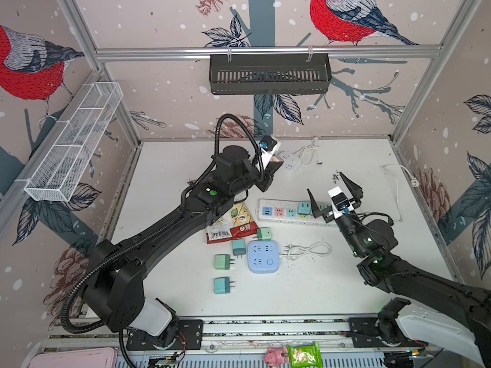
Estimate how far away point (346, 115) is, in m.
1.196
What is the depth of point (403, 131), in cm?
120.9
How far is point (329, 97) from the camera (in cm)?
112.2
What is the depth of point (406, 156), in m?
1.217
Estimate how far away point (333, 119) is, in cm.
120.6
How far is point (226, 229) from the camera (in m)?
0.937
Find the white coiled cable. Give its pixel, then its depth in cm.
(319, 247), 90.5 cm
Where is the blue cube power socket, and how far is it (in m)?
(263, 257), 0.891 m
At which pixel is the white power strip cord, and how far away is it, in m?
(415, 182), 1.105 m
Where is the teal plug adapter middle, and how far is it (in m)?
(238, 246), 0.901 m
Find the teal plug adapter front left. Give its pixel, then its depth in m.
(223, 283), 0.819 m
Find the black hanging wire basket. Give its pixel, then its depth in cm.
(229, 74), 95.6 cm
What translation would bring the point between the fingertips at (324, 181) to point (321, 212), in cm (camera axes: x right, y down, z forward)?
-2.4, 7.4, -6.0
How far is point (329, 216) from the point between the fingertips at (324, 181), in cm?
10.2
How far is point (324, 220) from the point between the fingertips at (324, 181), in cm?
11.0
